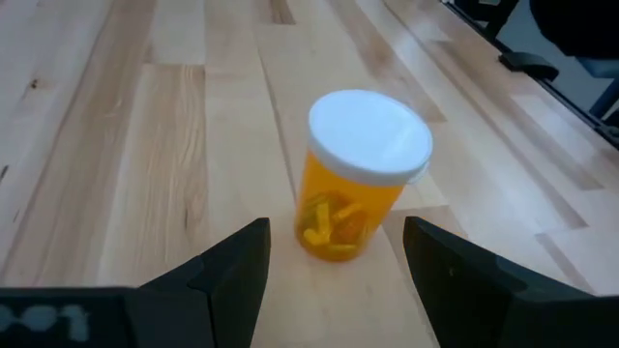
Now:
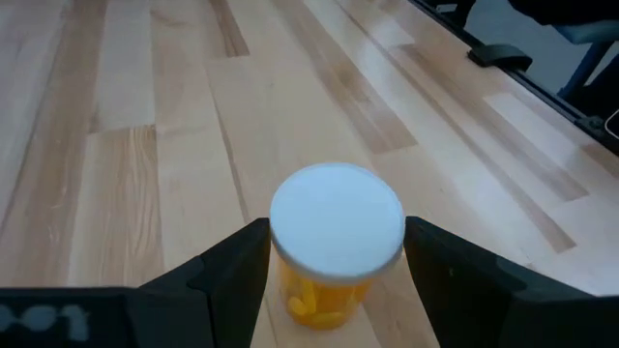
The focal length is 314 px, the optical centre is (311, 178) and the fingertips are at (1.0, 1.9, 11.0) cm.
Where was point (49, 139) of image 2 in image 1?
[107, 60]
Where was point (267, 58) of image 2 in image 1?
[311, 29]
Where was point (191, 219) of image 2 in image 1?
[234, 147]
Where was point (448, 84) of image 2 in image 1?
[478, 79]
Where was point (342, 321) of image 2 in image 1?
[355, 253]
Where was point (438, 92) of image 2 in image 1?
[469, 84]
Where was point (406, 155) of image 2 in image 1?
[436, 128]
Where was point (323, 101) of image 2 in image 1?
[361, 73]
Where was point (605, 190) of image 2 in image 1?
out of view
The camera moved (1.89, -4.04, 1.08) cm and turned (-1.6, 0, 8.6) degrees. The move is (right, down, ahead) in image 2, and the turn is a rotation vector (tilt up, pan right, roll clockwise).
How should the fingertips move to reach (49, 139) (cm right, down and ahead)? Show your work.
In image 1: (107, 60)
Lens distortion: small
Corrected for the turn = (107, 60) rotated by (1.6, 0, -8.6) degrees = (89, 82)
Disparity in y = 82 - 139 = -57 px
Pixels from centre = 82 - 178 = -96 px
Depth = (focal length · move down - pixels from centre · move ahead) / disparity = (314 · (-4.04) - (-96) · 1.08) / (-57) = (-1268.56 - (-103.68)) / (-57) = -1164.88 / (-57) = 20.4 cm
Right of the camera ≈ -17.3 cm
Down from the camera ≈ -2.5 cm
From the fingertips = (right, down, depth) - fingertips = (-17.3, -2.5, 20.4) - (1.0, 1.9, 11.0) = (-18.3, -4.4, 9.4) cm
Would the fingertips close on that exact spot? no
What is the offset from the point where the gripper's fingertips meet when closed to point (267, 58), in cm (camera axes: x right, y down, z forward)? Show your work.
In image 1: (311, 29)
Lens distortion: small
Corrected for the turn = (311, 29) rotated by (1.6, 0, -8.6) degrees = (288, 20)
Disparity in y = 20 - 58 = -38 px
Pixels from centre = 20 - 178 = -158 px
Depth = (focal length · move down - pixels from centre · move ahead) / disparity = (314 · (-4.04) - (-158) · 1.08) / (-38) = (-1268.56 - (-170.64)) / (-38) = -1097.92 / (-38) = 28.9 cm
Right of the camera = (x - centre x) · depth / focal length = (267 - 311) · 28.9 / 314 = -4.0 cm
Down from the camera = (y - centre y) · depth / focal length = (58 - 178) · 28.9 / 314 = -11.0 cm
From the fingertips = (right, down, depth) - fingertips = (-4.0, -11.0, 28.9) - (1.0, 1.9, 11.0) = (-5.0, -12.9, 17.9) cm
Would the fingertips close on that exact spot? no
